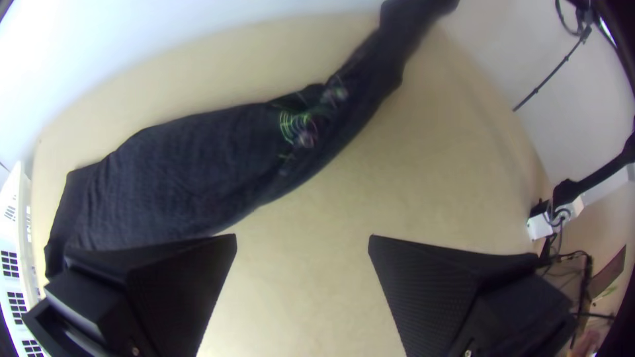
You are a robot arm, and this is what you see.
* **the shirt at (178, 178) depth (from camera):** 227 millimetres.
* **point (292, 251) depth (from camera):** 244 millimetres.
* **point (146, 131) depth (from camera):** 241 millimetres.
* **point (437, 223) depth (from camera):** 280 millimetres.
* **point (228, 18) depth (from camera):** 436 millimetres.
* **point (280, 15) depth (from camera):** 494 millimetres.
